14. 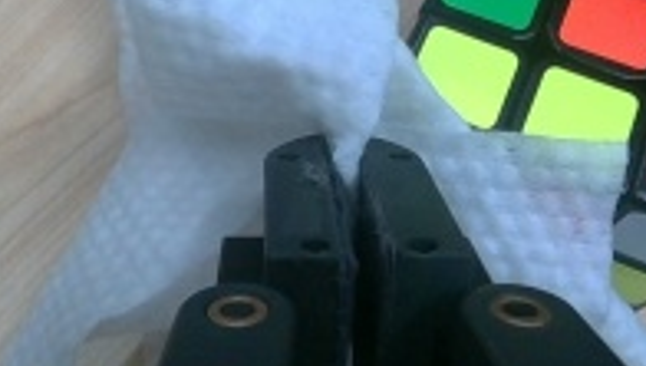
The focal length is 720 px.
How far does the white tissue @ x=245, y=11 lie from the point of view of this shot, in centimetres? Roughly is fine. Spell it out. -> eight centimetres
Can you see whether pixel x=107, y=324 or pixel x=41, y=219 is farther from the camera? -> pixel x=41, y=219
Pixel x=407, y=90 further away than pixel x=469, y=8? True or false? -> false
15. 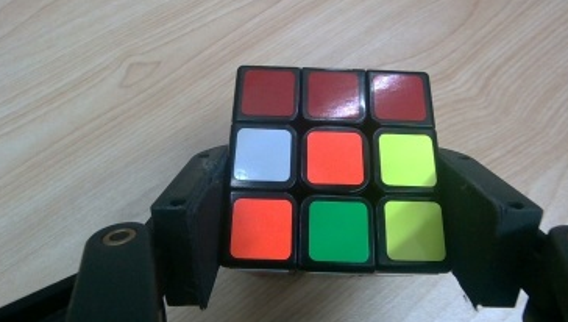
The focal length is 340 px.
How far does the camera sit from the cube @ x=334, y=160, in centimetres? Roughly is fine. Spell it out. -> nine centimetres
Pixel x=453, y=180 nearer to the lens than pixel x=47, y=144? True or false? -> true
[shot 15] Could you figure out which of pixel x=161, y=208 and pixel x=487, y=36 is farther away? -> pixel x=487, y=36
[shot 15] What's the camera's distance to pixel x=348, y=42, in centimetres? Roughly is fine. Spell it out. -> seventeen centimetres
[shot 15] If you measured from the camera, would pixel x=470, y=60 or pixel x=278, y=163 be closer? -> pixel x=278, y=163
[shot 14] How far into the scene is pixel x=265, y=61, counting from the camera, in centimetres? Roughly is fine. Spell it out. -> eight centimetres
